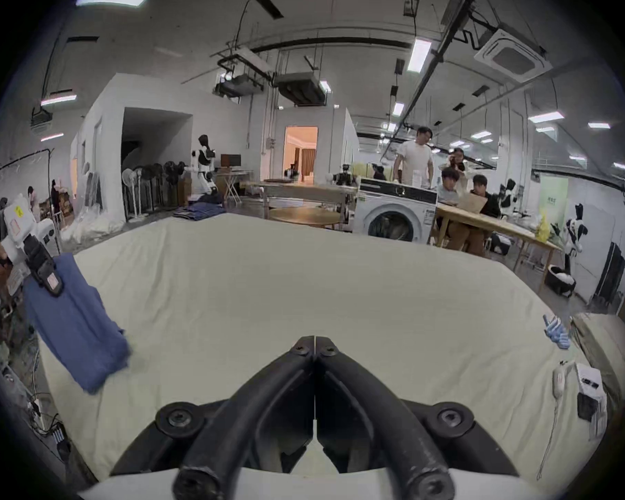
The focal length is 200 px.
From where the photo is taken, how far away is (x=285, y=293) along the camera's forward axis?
443mm

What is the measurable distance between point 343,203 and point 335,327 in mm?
1355

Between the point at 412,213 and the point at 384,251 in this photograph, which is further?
the point at 412,213

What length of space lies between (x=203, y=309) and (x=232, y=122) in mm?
6358

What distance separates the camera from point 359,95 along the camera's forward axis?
21.489 feet

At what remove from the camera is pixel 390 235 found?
140.0cm

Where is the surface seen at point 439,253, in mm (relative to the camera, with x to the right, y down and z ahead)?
(598, 17, 800)

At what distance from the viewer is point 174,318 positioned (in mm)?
310

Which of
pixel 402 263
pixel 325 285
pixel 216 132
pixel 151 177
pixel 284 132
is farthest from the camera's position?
pixel 284 132

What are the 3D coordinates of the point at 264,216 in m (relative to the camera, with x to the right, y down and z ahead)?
(-0.476, -0.330, 1.888)

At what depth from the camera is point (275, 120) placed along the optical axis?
555.6 cm

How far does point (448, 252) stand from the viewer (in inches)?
33.21

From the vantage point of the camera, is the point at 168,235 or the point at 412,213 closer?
the point at 168,235

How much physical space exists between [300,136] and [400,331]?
278.33 inches

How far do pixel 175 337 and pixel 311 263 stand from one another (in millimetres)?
429

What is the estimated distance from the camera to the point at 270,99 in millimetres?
4942

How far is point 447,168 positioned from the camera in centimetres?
190.5

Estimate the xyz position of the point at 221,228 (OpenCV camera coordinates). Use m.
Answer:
(-0.426, -0.102, 0.852)

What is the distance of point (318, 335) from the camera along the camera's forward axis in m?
0.33

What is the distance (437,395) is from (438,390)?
1.3 cm

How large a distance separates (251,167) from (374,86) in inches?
246.13

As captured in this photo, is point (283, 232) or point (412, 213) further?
point (412, 213)

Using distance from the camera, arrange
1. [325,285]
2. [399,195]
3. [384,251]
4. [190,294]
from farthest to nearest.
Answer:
1. [399,195]
2. [384,251]
3. [325,285]
4. [190,294]
